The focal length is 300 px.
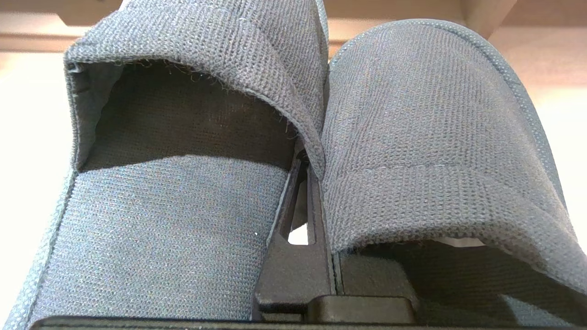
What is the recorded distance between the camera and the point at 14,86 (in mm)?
832

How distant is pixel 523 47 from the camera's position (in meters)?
0.83

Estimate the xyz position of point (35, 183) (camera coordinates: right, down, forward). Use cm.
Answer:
(-65.1, 3.6, 73.6)

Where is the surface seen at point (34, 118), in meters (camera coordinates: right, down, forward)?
(-0.708, -0.136, 0.797)

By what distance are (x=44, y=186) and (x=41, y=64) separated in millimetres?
387

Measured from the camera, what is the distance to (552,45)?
32.69 inches

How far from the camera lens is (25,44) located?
2.799ft

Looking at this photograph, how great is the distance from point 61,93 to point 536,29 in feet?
4.45

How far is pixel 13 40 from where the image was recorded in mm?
841

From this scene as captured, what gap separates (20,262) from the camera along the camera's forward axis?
67.2 cm

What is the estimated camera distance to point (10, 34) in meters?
0.82

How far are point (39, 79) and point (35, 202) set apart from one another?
1.213ft

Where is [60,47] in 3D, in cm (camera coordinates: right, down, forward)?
(-67.7, -34.9, 84.6)

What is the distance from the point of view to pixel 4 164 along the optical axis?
2.481ft

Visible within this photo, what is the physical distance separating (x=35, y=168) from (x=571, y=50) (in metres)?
1.46

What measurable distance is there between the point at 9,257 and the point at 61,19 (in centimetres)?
63.0

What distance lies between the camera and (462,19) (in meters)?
0.74
